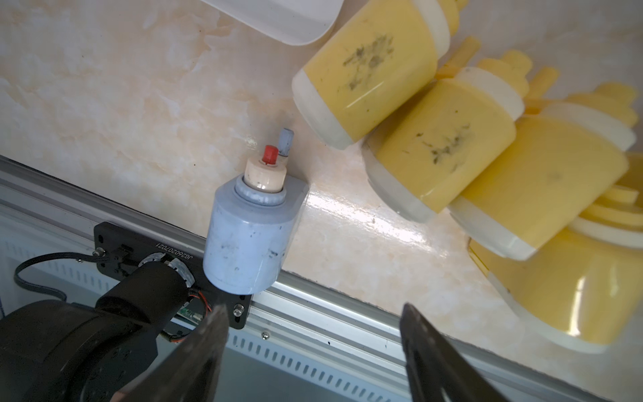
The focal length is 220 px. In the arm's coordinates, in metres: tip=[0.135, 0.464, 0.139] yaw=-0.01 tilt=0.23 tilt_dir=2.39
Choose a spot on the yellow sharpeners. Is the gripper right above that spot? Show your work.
Yellow sharpeners: at (442, 146)
Going straight down, the gripper lands at: (338, 208)
Error right in the image ≈ 0.052 m
Error up in the image ≈ 0.066 m
Image right, in the arm's axes = (cos(yaw), sin(yaw)) = (cos(-0.01), sin(-0.01)) = (1.000, -0.010)
Image up, in the arm's axes = (-sin(yaw), cos(yaw)) = (0.010, 1.000)
Move = error right × image right + error up × image up = 0.052 × (1.000, -0.010) + 0.066 × (0.010, 1.000) = (0.053, 0.065) m
Target = tip + move = (0.135, 0.464) + (0.053, 0.065) = (0.188, 0.529) m
Distance to move = √(0.053² + 0.065²) = 0.084 m
Lined up (within 0.02 m)? 0.084 ≥ 0.02, so no
